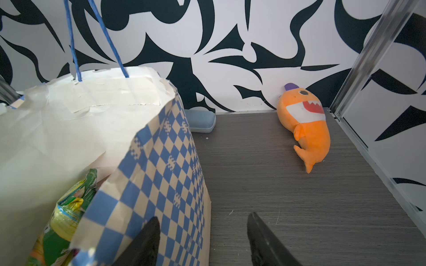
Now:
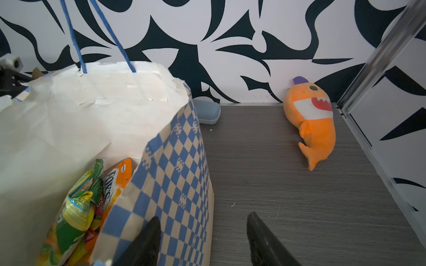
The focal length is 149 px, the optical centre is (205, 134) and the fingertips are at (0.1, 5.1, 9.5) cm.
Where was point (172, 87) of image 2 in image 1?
[162, 89]
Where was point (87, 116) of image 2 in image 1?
[82, 124]
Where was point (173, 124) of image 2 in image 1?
[161, 118]
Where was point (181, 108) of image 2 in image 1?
[168, 103]
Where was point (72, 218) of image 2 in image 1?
[60, 227]
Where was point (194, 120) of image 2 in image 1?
[183, 120]
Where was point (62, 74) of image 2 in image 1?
[57, 83]
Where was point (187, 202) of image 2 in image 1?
[181, 202]
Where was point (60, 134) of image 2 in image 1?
[53, 142]
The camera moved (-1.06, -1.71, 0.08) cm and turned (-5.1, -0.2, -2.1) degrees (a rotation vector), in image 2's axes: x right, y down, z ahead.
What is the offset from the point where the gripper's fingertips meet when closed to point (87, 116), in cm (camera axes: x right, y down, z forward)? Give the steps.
In image 1: (82, 124)
Lens distortion: small
Corrected for the turn = (82, 124) rotated by (5.1, 0.2, 2.1) degrees = (82, 106)
Parallax in y = 106 - 116 = -10 px
Pixels from centre = 106 - 134 = -28 px
Depth = (focal length × move down - pixels from centre × move ahead) / parallax = (149 × (-1.71) - (-28) × 0.08) / (-10) = (-254.79 - (-2.24)) / (-10) = -252.55 / (-10) = 25.3 cm
Right of the camera ≈ -19.9 cm
Down from the camera ≈ -2.8 cm
Offset = (right, down, depth) - fingertips = (-19.9, -2.8, 25.3) - (0.1, 5.1, 9.5) = (-20.0, -7.9, 15.8) cm
Between the fingers? no
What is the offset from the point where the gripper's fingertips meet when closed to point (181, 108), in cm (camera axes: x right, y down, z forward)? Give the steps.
In image 1: (168, 103)
Lens distortion: small
Corrected for the turn = (168, 103) rotated by (5.1, 0.2, 2.1) degrees = (169, 88)
Parallax in y = 88 - 108 = -20 px
Pixels from centre = 88 - 134 = -46 px
Depth = (focal length × move down - pixels from centre × move ahead) / parallax = (149 × (-1.71) - (-46) × 0.08) / (-20) = (-254.79 - (-3.68)) / (-20) = -251.11 / (-20) = 12.6 cm
Right of the camera ≈ -2.0 cm
Down from the camera ≈ -2.0 cm
Offset = (right, down, depth) - fingertips = (-2.0, -2.0, 12.6) - (0.1, 5.1, 9.5) = (-2.1, -7.1, 3.1) cm
Between the fingers? no
